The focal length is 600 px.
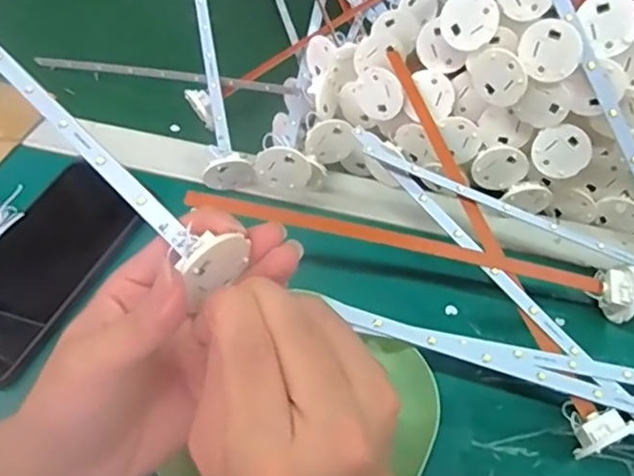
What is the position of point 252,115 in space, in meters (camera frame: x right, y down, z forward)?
(-0.055, -0.106, 0.513)

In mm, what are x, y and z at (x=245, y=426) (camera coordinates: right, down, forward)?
(-23, 63, 204)

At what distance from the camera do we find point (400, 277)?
16.41 inches

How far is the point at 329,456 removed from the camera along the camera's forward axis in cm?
20.1

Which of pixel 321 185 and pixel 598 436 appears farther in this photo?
pixel 321 185

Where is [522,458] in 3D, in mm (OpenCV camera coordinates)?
(121, 129, 348)

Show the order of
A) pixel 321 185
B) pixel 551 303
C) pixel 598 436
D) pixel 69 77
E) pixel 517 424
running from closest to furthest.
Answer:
pixel 598 436
pixel 517 424
pixel 551 303
pixel 321 185
pixel 69 77

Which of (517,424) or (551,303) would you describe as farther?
(551,303)

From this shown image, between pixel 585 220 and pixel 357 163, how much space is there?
0.181 m

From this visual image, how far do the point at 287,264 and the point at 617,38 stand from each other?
26.2 cm

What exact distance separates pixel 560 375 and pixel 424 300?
0.100 metres

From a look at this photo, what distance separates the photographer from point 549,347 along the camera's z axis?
0.358m

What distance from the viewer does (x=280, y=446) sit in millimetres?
201

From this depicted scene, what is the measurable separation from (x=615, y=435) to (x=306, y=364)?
0.681 feet

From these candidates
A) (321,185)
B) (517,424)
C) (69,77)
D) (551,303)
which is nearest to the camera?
(517,424)

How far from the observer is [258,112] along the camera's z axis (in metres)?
0.513

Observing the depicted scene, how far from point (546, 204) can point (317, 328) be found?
0.273 m

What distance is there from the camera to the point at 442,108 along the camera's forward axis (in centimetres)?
42.6

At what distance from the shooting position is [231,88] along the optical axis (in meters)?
0.492

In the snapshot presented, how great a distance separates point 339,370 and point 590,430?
7.49 inches

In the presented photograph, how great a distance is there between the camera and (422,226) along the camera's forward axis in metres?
0.448

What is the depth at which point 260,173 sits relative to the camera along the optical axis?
42.0cm

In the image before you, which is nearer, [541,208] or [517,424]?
[517,424]
